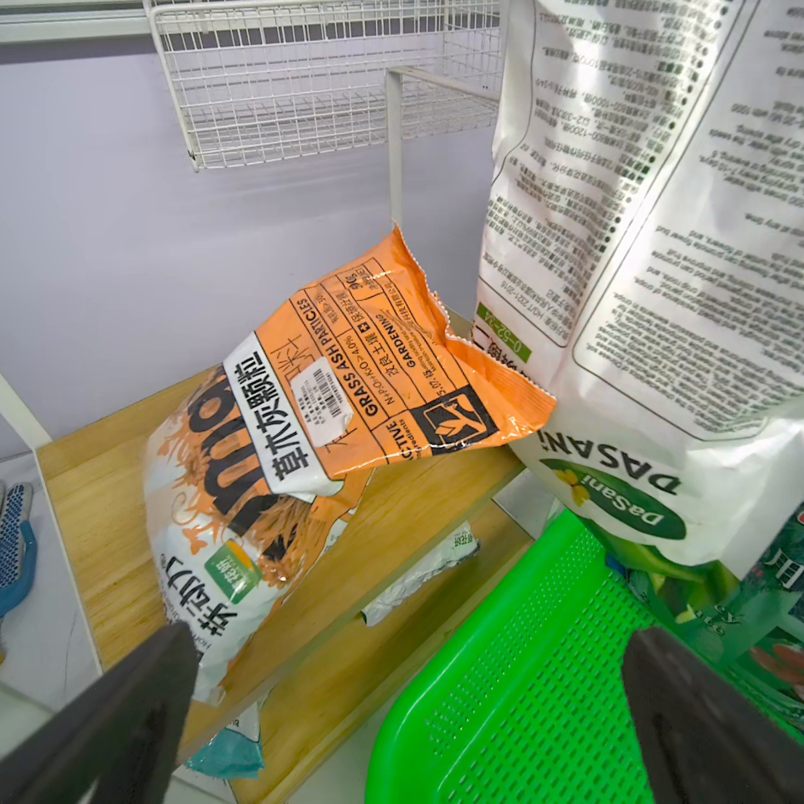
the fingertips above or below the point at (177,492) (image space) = below
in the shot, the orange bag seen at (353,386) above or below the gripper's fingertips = above
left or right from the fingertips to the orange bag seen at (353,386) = left
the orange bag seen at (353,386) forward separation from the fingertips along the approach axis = 4.6 inches
